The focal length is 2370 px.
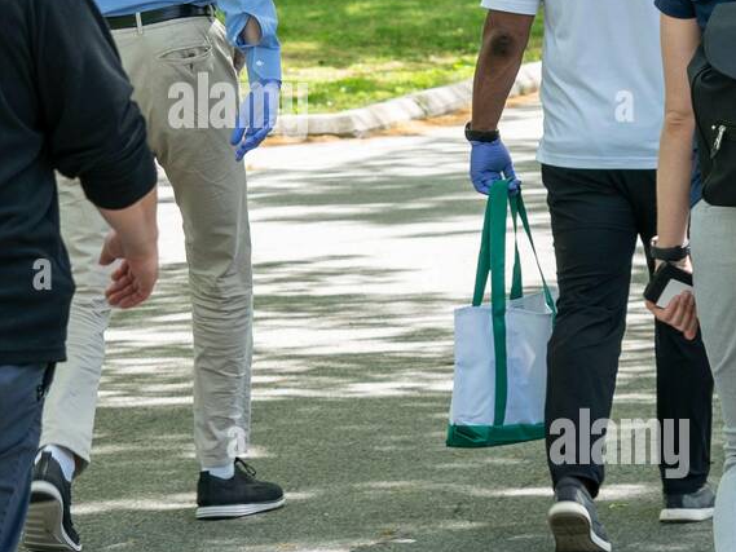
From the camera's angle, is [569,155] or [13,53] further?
[569,155]

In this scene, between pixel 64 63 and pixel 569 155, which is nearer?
pixel 64 63

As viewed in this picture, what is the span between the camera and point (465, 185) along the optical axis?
12.3 meters

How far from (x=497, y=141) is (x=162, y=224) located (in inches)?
188

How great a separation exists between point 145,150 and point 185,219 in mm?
2605

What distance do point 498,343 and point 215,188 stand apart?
34.2 inches

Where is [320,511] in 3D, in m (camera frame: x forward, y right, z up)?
(6.56, -0.13, -0.65)

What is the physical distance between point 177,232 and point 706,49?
6.86 m

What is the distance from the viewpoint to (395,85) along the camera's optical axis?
15.4 m

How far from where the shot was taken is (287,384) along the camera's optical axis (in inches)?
319

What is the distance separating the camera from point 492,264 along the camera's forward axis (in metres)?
6.37

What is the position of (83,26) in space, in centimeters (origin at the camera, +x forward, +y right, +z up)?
(370, -45, 39)

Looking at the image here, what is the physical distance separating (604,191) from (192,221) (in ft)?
3.73

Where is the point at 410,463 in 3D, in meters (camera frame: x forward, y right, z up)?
(7.06, 0.13, -0.55)

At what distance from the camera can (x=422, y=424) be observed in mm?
7514

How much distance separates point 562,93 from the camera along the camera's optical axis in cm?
622

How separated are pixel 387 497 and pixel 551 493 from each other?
464 mm

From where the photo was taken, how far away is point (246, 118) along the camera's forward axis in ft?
21.0

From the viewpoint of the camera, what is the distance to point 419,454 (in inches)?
282

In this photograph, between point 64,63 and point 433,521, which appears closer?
point 64,63

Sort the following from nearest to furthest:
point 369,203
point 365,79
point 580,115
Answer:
point 580,115 < point 369,203 < point 365,79

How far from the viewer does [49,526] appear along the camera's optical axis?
616 centimetres

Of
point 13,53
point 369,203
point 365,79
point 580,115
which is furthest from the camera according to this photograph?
point 365,79
